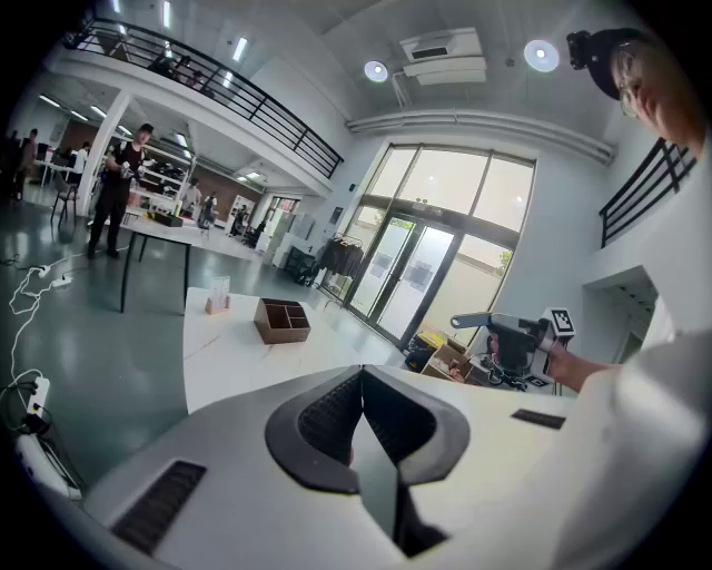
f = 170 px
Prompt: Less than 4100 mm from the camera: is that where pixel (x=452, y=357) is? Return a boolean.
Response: True

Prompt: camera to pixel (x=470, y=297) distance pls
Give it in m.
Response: Estimated at 2.584 m.

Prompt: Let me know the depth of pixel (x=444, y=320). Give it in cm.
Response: Depth: 276.7 cm.

